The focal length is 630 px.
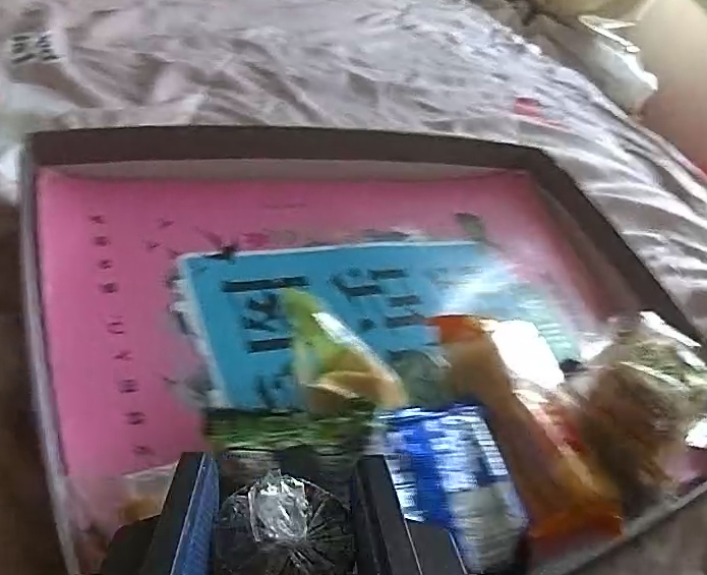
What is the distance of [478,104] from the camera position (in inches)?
19.95

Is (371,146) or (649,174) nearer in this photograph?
(371,146)

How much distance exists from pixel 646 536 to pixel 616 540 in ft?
0.162

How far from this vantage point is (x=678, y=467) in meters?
0.214

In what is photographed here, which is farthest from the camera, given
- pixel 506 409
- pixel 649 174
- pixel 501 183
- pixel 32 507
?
pixel 649 174

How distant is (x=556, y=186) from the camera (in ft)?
1.230

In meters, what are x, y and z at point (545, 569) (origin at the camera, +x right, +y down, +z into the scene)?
(0.067, 0.093, 0.190)

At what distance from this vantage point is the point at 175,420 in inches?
7.88

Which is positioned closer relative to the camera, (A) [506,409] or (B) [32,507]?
(B) [32,507]

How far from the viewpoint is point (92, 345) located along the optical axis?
208 millimetres

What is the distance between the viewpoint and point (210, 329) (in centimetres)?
23.3

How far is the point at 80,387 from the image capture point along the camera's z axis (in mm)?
195

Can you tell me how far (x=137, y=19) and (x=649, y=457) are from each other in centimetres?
44.8

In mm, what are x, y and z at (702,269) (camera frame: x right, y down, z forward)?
(239, -14, 382)

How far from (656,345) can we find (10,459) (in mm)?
242

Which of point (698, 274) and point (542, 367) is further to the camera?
point (698, 274)

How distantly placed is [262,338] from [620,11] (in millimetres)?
1670

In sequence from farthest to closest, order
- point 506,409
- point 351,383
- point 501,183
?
1. point 501,183
2. point 506,409
3. point 351,383

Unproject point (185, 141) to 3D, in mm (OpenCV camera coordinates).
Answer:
(-77, -68, 278)

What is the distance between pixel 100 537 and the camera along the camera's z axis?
149 mm

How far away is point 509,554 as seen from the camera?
0.177 m

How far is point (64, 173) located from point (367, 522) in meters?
0.220

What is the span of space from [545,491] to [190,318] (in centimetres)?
14.5
